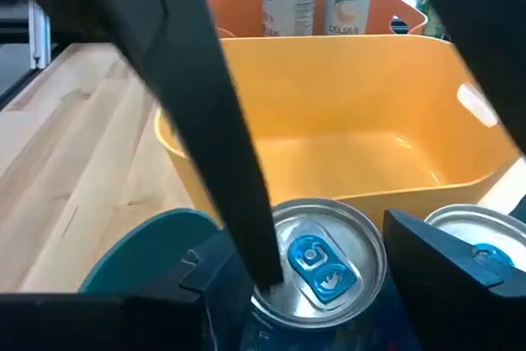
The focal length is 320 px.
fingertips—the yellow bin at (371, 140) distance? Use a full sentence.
Measured from the fingertips, the yellow bin at (371, 140) is 28.8 cm away.
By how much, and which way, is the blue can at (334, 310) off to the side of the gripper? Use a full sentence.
With respect to the gripper tips, the lateral displacement of the blue can at (334, 310) is 0.1 cm right.
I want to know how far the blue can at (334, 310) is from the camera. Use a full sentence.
Measured from the camera, the blue can at (334, 310) is 9.9 cm away.
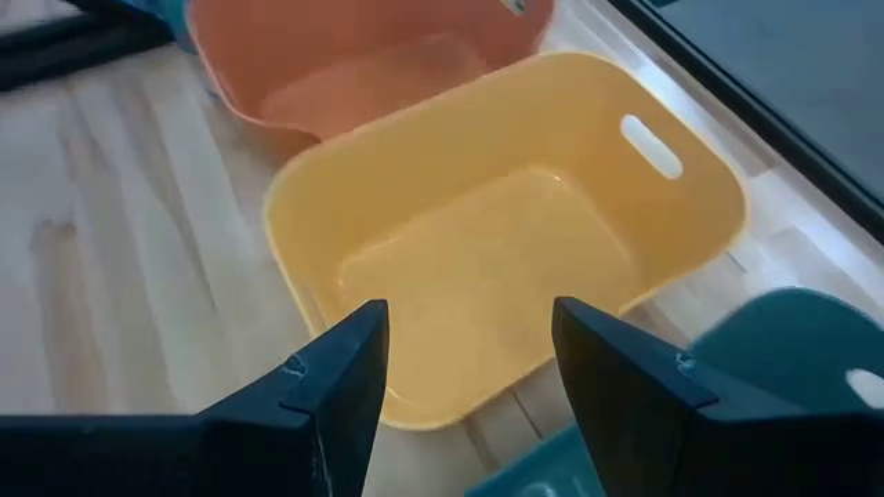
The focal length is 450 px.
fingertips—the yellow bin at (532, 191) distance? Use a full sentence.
Measured from the fingertips, the yellow bin at (532, 191) is 31.8 cm away.
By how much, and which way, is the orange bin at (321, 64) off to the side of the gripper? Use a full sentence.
With respect to the gripper tips, the lateral displacement of the orange bin at (321, 64) is 13.5 cm left.
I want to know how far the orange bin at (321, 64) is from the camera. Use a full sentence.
Measured from the camera, the orange bin at (321, 64) is 47.0 cm away.
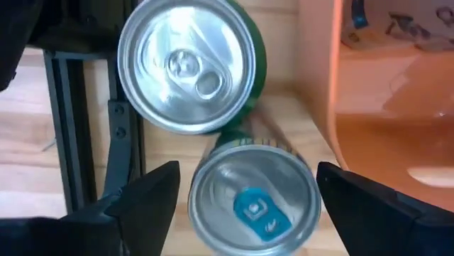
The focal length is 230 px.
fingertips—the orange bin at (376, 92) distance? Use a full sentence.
Measured from the fingertips, the orange bin at (376, 92) is 15.8 cm away.
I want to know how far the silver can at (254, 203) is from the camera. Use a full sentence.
Measured from the camera, the silver can at (254, 203) is 9.0 cm away.
